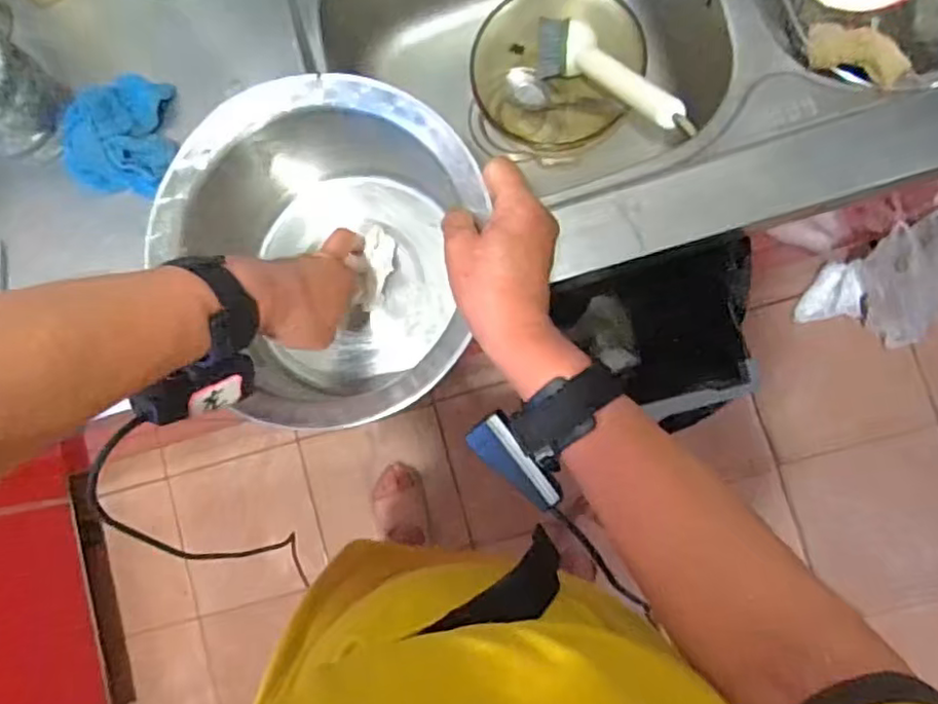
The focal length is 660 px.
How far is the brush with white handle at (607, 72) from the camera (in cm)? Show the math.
Opposite edges: (537, 61), (694, 126)
True span ≈ 16.7 cm
Apparent span = sqrt((694 - 537)^2 + (126 - 61)^2) = 170 px
Distance from the camera = focal length * true span / apparent span = 660 * 16.7 / 170 = 64.8 cm
